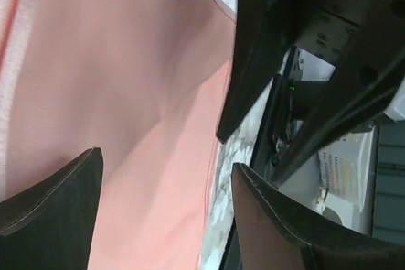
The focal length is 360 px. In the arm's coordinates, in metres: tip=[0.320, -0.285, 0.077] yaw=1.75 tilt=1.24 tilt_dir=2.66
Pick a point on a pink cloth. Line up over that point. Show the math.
Pink cloth: at (106, 83)
Spot straight below the gripper: (70, 161)
Error right in the picture: about 0.026 m
Error up in the picture: about 0.040 m
Picture right, in the arm's axes = (cos(yaw), sin(yaw)) = (cos(1.75), sin(1.75)) = (-0.178, 0.984)
Picture up, in the arm's axes = (-sin(yaw), cos(yaw)) = (-0.984, -0.178)
Move = error right * picture right + error up * picture up = 0.026 * (-0.178, 0.984) + 0.040 * (-0.984, -0.178) = (-0.044, 0.018) m
New position = tip + move = (0.320, -0.285) + (-0.044, 0.018) = (0.276, -0.267) m
Distance to move = sqrt((-0.044)^2 + 0.018^2) = 0.048 m
Already lined up (within 0.02 m)? 0.048 >= 0.02, so no
